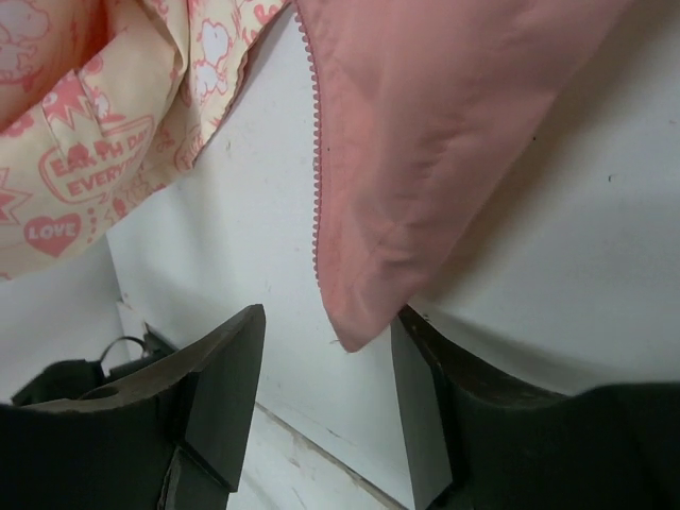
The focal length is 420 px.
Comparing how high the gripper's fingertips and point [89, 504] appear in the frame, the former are higher.
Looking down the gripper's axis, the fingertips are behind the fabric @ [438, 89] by 10 mm.
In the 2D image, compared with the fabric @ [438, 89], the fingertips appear lower.
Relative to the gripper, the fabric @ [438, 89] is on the right.
